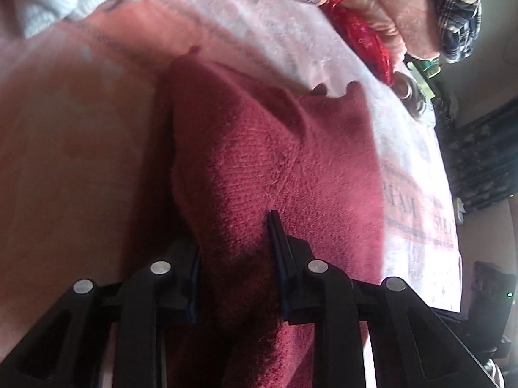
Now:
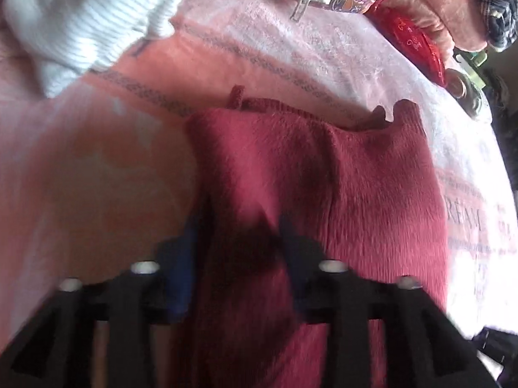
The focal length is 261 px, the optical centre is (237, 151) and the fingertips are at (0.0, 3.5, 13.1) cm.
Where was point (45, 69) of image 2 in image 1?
[27, 10]
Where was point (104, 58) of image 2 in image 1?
[81, 8]
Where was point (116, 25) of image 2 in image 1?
out of view
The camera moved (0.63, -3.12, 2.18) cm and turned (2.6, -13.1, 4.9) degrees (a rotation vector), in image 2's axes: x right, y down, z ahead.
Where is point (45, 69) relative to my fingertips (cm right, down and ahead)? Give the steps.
Match in image 1: (27, 10)
Lens distortion: too large to triangulate
Depth ≈ 16.0 cm
Right of the camera ≈ -15.5 cm
Down from the camera ≈ -6.6 cm
From the fingertips = (right, down, depth) - fingertips = (-15.5, -6.6, 16.0) - (0.0, 3.5, 13.1) = (-15.5, -10.1, 2.9) cm
If I closed now, would that point be between the fingertips? no
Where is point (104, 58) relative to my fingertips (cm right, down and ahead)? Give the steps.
Match in image 1: (81, 8)
Lens distortion: too large to triangulate
Depth ≈ 19.5 cm
Right of the camera ≈ -11.6 cm
Down from the camera ≈ -8.1 cm
From the fingertips = (right, down, depth) - fingertips = (-11.6, -8.1, 19.5) - (0.0, 3.5, 13.1) = (-11.6, -11.6, 6.4) cm
If I closed now, would that point be between the fingertips? no
